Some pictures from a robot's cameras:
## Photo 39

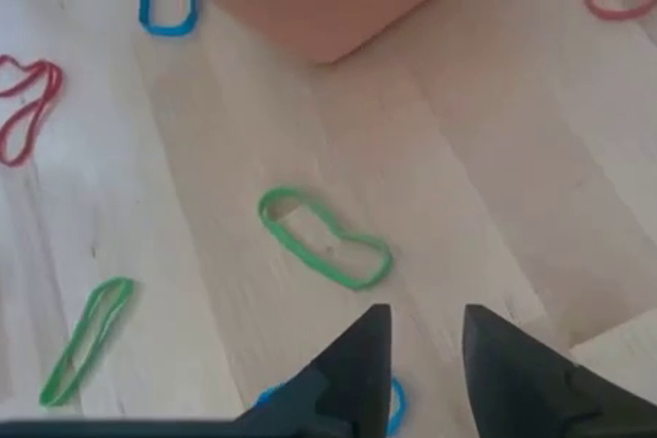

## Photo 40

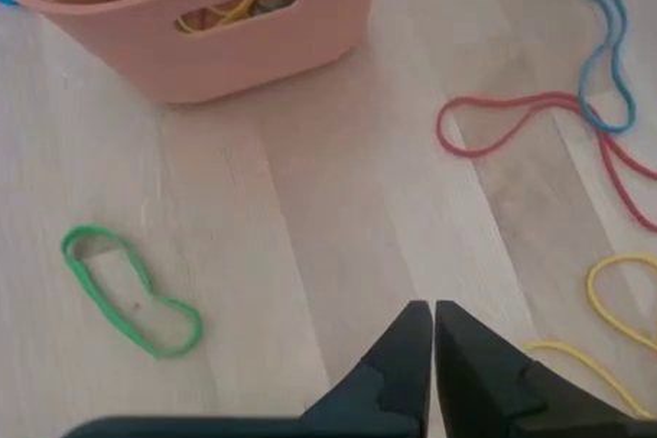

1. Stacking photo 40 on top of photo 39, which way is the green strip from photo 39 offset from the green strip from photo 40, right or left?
right
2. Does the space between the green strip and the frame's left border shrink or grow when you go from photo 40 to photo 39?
grow
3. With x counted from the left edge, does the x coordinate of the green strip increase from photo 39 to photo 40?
no
